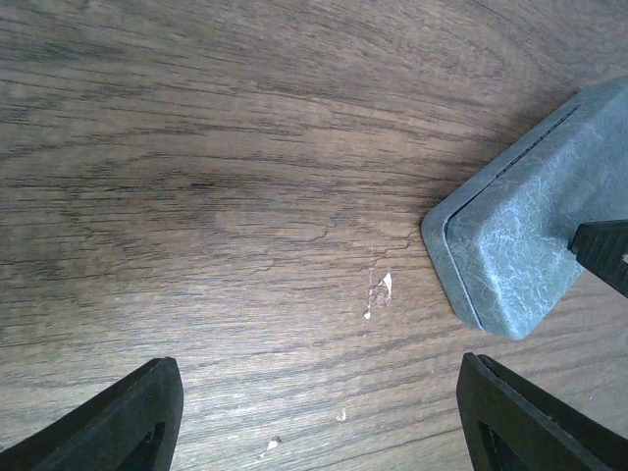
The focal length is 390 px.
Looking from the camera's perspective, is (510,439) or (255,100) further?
(255,100)

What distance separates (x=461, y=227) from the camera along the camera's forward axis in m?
0.16

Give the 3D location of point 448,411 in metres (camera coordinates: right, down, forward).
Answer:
(0.071, 0.094, 0.207)

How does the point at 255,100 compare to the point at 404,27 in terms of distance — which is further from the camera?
the point at 404,27

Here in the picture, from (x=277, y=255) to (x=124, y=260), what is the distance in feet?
0.18

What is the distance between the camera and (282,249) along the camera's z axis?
15.3cm

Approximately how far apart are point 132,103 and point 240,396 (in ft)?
0.37

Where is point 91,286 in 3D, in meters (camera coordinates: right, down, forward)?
(-0.073, 0.015, 0.123)

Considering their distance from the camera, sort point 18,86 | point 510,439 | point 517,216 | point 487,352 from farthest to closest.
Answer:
point 487,352
point 517,216
point 18,86
point 510,439

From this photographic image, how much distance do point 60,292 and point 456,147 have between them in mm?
178

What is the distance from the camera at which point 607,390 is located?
11.27 inches

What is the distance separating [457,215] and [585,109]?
10.1 cm

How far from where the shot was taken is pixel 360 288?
17.2cm

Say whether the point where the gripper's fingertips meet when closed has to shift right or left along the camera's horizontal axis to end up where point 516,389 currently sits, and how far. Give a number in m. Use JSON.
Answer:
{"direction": "right", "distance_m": 0.037}

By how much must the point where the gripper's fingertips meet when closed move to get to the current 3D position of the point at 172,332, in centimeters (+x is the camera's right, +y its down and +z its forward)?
(-5.2, -0.2, 4.1)

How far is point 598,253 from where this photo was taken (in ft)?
0.52

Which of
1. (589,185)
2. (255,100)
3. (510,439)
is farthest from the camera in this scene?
(589,185)

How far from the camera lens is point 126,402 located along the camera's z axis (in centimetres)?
6.9

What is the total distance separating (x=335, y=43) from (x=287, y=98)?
0.03 metres

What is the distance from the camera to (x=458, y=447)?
214 millimetres

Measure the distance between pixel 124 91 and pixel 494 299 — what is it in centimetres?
16.5

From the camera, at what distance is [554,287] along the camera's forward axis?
183mm

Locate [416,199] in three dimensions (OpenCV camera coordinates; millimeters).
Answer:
(47, -19, 182)

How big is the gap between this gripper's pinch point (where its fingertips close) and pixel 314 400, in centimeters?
8.0

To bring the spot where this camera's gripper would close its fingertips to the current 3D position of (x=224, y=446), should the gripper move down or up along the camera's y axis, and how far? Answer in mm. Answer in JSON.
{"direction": "down", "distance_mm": 47}

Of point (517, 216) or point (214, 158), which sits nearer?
point (214, 158)

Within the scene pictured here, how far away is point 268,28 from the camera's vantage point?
0.465 ft
